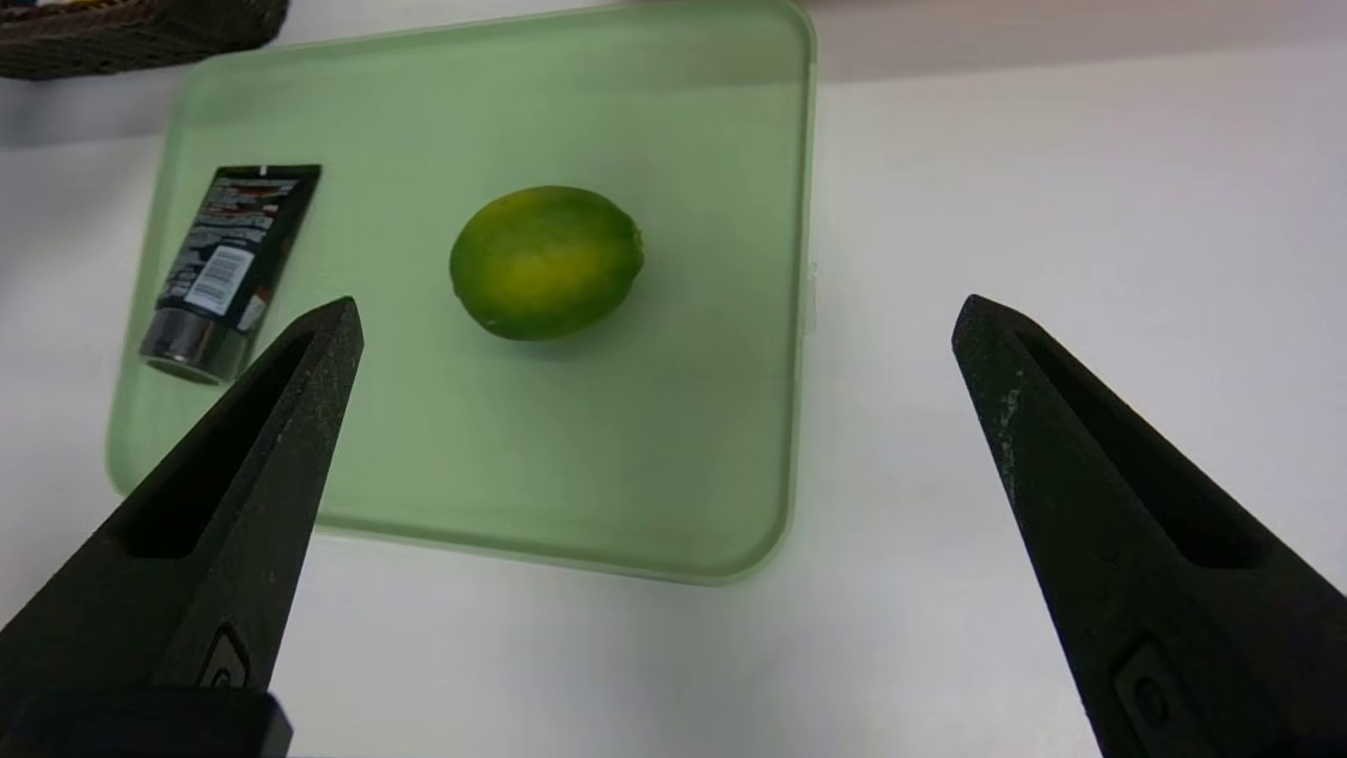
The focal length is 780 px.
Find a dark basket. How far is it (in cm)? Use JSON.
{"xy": [170, 17], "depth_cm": 39.7}
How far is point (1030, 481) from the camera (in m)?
0.096
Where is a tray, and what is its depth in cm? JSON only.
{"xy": [589, 450], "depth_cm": 35.4}
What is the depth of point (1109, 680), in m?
0.080
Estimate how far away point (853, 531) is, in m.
0.312
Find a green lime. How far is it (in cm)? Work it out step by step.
Position in the image: (548, 256)
Edge pixels: (453, 285), (641, 238)
Size in the image = sqrt((641 - 453)**2 + (285 - 238)**2) = 194 px
Physical size ~ 8.2 cm
Distance from the camera = focal length * physical size / size in the image = 780 * 8.2 / 194 = 33.0 cm
